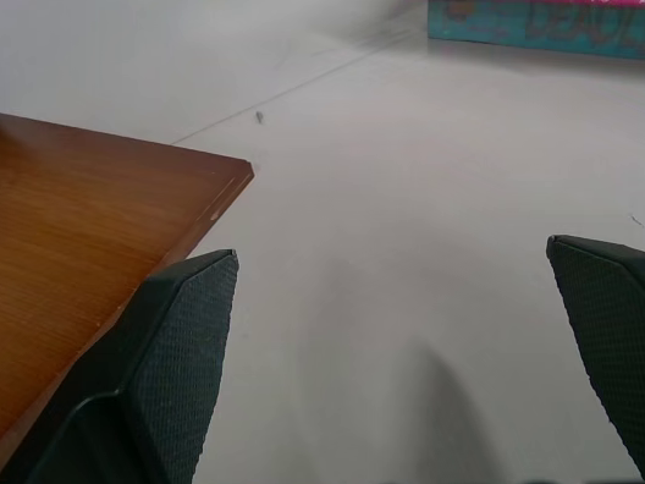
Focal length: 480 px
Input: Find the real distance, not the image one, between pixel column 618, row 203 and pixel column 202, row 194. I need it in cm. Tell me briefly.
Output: It comes to 15.5cm.
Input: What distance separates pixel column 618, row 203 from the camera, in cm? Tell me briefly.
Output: I'd estimate 16.7cm.
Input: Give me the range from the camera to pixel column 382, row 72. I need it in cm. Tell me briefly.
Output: Estimated at 25.4cm.
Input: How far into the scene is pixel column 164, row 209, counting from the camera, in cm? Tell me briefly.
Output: Its depth is about 18.6cm.
